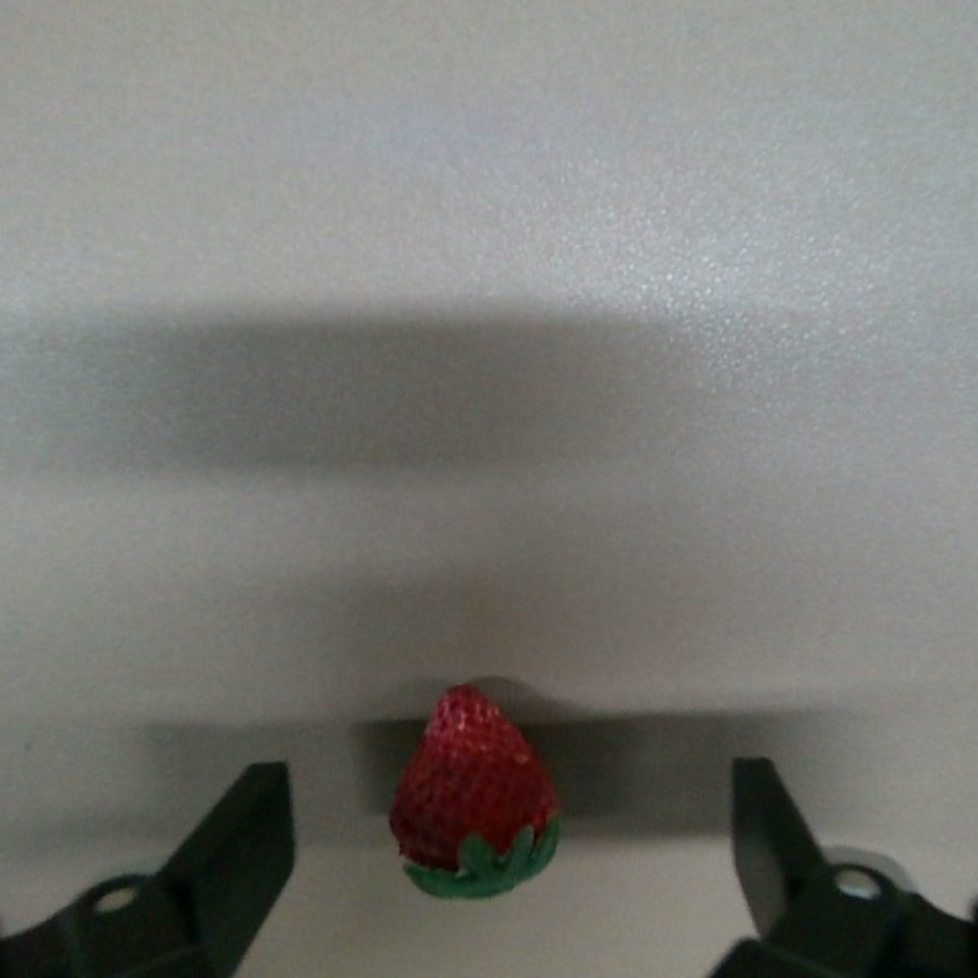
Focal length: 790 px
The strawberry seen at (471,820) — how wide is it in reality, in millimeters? I'd put it at 31 mm.
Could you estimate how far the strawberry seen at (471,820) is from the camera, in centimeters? Close to 13.6 cm.
